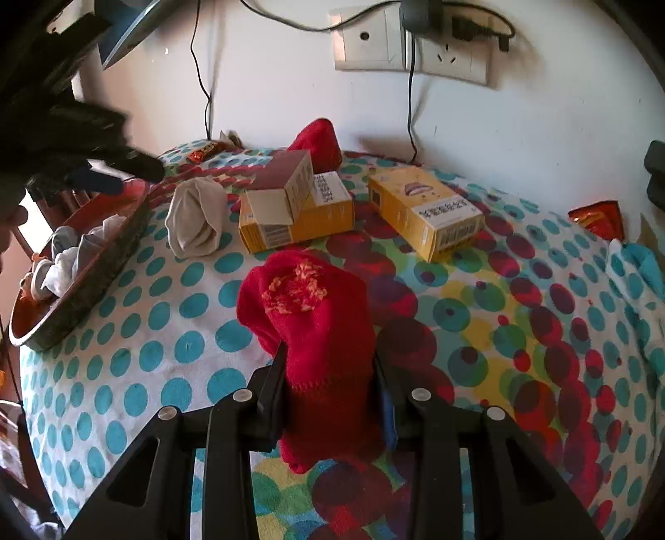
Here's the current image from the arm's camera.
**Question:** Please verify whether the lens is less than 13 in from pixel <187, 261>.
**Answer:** yep

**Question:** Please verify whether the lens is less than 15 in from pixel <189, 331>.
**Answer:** yep

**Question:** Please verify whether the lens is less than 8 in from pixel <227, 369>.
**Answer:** yep

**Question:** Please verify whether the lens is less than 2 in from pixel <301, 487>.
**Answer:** nope

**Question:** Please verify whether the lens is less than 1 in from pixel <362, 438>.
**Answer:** nope

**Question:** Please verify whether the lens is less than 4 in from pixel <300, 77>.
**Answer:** nope

